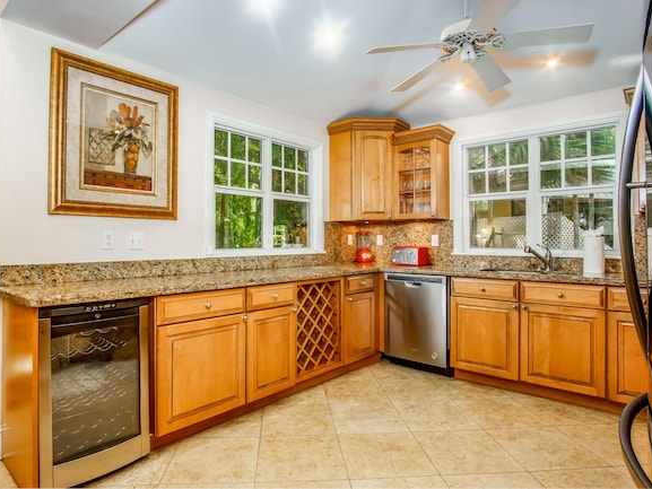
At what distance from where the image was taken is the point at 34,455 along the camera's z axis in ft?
5.47

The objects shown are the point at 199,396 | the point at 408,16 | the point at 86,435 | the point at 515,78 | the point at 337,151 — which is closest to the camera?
the point at 86,435

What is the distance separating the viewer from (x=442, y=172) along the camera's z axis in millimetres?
3904

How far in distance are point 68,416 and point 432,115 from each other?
151 inches

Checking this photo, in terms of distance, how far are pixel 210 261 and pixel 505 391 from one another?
254 centimetres

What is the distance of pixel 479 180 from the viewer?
3.97m

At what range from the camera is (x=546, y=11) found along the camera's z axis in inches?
101

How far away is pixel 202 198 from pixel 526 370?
9.22ft

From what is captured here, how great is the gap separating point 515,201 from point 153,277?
3.27 metres

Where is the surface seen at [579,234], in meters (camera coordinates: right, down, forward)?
(2.19, -0.09, 3.42)

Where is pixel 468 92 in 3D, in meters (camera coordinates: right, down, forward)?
(1.29, -1.38, 3.55)

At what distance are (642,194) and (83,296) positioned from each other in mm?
3215

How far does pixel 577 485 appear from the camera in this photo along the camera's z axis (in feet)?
6.24

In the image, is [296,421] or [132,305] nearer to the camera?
[132,305]

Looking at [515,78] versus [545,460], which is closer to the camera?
[545,460]

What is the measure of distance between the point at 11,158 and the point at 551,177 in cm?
406

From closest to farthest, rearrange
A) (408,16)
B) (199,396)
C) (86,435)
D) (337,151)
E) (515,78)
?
(86,435), (199,396), (408,16), (515,78), (337,151)

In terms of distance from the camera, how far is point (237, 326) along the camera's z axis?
2.47 metres

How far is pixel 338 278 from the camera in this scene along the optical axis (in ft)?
10.9

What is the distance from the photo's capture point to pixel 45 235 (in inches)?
86.6

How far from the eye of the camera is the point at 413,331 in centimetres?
353

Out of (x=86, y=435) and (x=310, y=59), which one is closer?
(x=86, y=435)

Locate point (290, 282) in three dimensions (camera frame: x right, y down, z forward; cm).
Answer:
(-26, 28, 286)
